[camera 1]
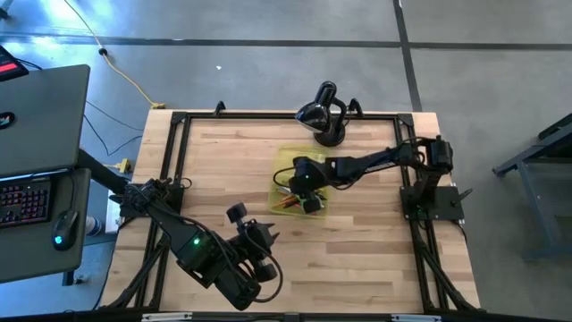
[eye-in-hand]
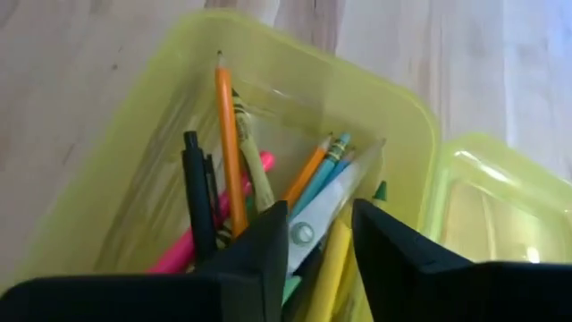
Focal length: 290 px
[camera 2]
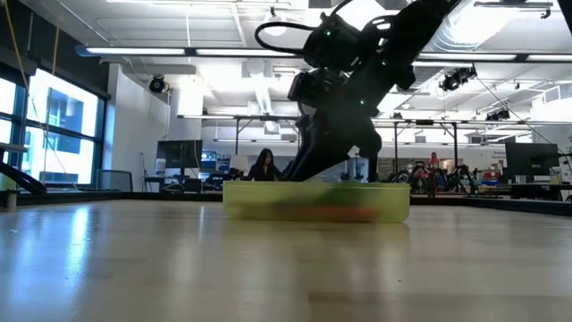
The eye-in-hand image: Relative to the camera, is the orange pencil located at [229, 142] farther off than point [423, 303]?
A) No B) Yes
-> B
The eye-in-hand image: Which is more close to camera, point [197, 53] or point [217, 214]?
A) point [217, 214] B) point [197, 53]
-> A
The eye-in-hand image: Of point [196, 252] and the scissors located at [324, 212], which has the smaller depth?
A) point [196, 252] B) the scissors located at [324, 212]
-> A
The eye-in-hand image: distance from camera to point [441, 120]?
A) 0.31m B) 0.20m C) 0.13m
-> B
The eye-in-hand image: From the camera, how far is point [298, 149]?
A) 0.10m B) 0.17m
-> B
